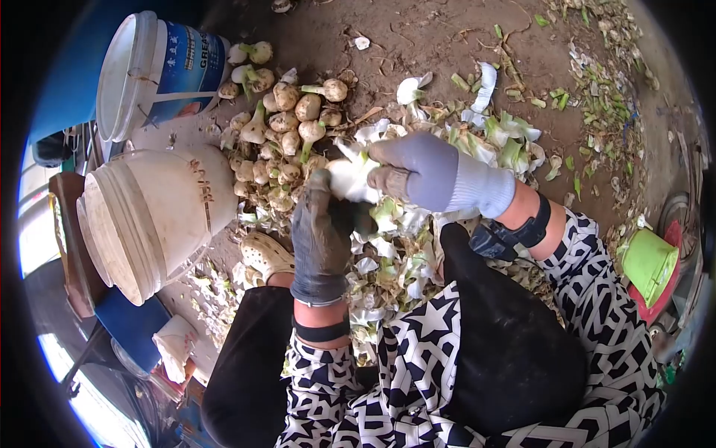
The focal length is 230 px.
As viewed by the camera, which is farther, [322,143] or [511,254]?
[322,143]

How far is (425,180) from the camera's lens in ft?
0.63

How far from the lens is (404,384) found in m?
0.15

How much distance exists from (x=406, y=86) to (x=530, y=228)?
356 mm

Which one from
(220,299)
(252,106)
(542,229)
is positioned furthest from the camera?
(220,299)

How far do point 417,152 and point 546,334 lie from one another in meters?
0.18

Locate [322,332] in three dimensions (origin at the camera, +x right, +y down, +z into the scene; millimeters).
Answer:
(-57, 137, 254)

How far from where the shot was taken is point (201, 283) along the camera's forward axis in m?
0.69

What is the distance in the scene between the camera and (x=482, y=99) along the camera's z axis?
386 mm

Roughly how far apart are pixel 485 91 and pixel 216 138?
66.2 centimetres

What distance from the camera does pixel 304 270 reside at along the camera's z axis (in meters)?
0.24

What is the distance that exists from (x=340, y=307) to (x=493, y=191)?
0.22 m

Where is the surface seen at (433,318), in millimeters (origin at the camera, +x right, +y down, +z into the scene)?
(65, 98, 211)

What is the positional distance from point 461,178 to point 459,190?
0.01 metres

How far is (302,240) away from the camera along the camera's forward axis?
224 millimetres

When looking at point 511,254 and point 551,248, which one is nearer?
point 551,248

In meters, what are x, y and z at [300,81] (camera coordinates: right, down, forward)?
(-0.148, -0.299, 0.415)

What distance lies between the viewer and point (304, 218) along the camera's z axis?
22.1 cm

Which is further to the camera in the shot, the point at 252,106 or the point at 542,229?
the point at 252,106

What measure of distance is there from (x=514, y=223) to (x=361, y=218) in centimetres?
16.9

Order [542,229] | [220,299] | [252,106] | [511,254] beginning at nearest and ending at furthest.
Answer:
[542,229] < [511,254] < [252,106] < [220,299]

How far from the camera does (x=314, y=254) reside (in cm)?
22.5

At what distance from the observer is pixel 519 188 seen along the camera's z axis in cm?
18.8
